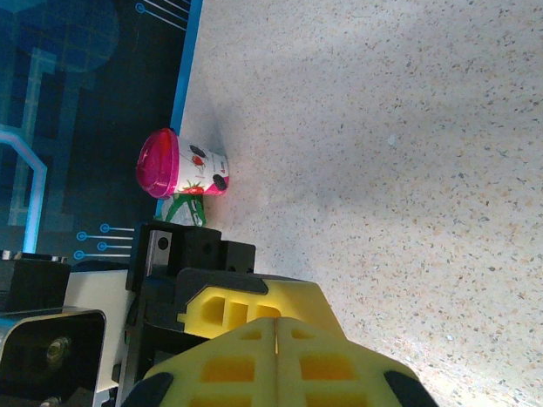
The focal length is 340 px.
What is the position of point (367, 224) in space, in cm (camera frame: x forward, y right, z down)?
(32.7, 9.2, 2.0)

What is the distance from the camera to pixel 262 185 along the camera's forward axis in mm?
453

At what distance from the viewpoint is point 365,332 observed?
315 mm

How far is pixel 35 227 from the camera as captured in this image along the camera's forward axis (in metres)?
0.60

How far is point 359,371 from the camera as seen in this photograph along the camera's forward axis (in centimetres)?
6.3

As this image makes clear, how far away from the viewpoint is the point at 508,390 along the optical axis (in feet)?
0.75

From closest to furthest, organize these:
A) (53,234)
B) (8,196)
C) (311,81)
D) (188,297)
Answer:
1. (188,297)
2. (311,81)
3. (8,196)
4. (53,234)

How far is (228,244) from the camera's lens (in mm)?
184

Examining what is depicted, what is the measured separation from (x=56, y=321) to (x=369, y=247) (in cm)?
26.9

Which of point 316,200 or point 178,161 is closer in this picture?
point 316,200

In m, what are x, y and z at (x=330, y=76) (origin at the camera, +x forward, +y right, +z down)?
(0.385, 0.067, -0.143)

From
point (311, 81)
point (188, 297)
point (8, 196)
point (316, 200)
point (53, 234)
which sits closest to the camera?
point (188, 297)

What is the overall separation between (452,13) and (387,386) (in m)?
0.33

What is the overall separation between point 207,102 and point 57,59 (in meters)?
0.27

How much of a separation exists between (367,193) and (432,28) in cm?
15.7

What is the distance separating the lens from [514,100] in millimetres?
248

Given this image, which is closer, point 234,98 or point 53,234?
point 234,98

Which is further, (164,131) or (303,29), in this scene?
(164,131)

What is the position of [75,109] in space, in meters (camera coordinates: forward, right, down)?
(0.610, -0.352, -0.169)

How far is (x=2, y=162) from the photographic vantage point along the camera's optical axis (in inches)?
21.82

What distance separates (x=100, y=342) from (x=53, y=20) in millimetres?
642

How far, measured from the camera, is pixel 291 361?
6.8 cm

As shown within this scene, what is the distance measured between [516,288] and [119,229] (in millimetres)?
660
